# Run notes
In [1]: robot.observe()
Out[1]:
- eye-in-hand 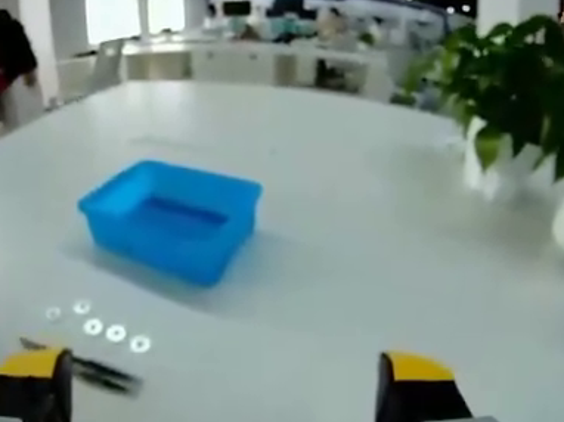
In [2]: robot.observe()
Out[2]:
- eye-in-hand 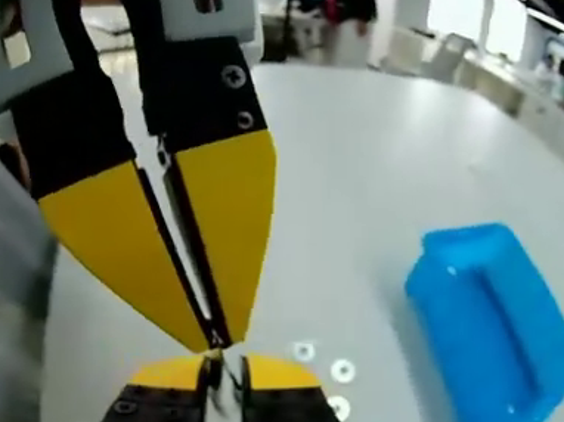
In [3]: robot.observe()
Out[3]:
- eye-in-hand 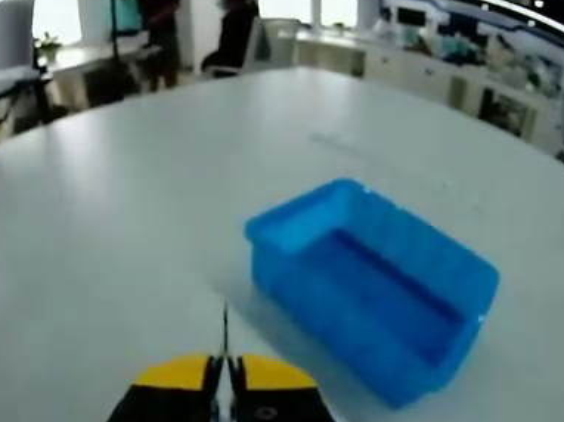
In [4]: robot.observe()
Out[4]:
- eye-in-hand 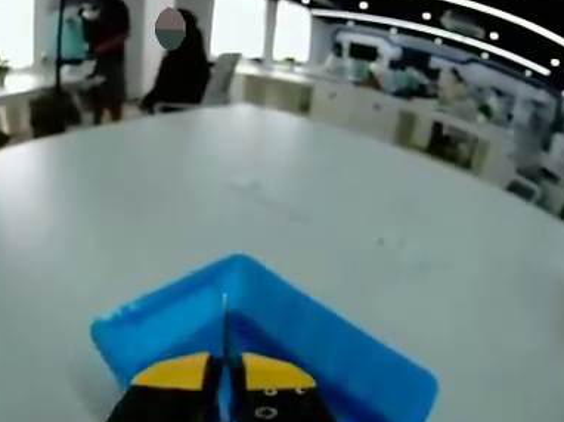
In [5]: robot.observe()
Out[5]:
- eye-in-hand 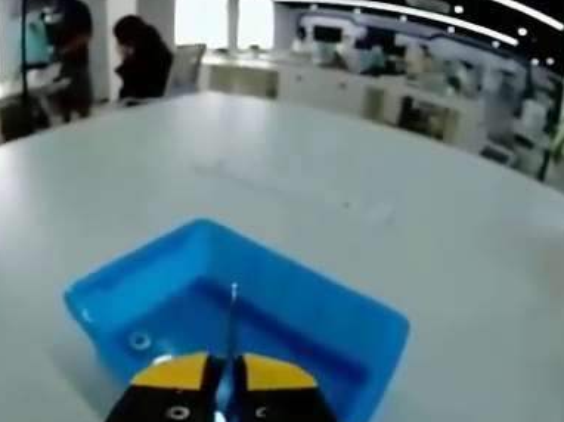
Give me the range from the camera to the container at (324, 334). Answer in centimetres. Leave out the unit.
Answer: 19.7
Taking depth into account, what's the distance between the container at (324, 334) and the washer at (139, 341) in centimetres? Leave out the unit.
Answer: 12.3
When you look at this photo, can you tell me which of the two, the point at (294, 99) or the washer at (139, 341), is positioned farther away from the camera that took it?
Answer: point at (294, 99)
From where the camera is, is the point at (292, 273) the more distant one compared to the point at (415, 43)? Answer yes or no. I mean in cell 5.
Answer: No.
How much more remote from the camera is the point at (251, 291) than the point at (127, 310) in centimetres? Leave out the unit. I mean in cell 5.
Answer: 3.5
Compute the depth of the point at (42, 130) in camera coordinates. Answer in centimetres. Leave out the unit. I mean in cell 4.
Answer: 183.4
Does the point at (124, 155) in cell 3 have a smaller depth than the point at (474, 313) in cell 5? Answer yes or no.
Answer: No.
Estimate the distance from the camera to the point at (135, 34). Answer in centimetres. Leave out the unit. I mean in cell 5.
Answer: 141.0
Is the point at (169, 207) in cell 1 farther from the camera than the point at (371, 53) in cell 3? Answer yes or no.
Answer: No.
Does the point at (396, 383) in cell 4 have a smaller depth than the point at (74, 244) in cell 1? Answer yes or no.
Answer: Yes.
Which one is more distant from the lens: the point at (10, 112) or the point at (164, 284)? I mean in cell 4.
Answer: point at (10, 112)
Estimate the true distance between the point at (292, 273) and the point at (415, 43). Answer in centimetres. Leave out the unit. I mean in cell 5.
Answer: 522.6
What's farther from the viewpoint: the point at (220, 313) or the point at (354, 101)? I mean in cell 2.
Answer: point at (354, 101)
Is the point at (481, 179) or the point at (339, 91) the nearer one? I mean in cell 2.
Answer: point at (481, 179)
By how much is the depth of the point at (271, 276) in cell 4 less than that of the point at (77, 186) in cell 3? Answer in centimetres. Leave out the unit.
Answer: 11.6
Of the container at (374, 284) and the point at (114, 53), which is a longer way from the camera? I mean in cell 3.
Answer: point at (114, 53)
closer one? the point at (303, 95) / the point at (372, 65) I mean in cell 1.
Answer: point at (303, 95)
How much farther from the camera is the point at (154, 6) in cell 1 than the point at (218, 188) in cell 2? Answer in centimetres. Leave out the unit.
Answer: 409.2
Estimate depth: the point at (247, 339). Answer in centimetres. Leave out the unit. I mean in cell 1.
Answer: 23.8
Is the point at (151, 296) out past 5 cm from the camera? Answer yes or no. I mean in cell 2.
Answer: Yes.
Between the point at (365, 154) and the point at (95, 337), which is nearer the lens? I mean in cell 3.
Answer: point at (95, 337)
